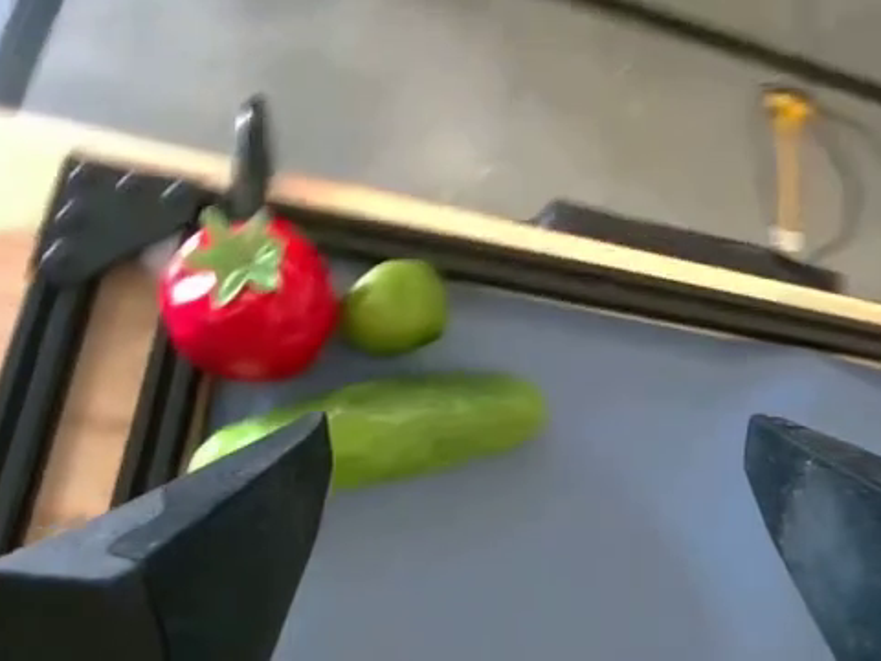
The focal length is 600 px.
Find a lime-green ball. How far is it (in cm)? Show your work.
Position in the image: (393, 305)
Edges: (394, 259), (394, 353)
Size in pixels = 353 - 259 = 94 px
True size ≈ 4.4 cm
Depth = focal length * true size / size in pixels = 600 * 4.4 / 94 = 28.1 cm
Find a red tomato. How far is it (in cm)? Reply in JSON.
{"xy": [248, 303], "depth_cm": 22.8}
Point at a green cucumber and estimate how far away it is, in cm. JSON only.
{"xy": [377, 426], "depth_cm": 25.7}
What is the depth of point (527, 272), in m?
0.34
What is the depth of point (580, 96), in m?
1.60
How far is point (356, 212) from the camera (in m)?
0.31
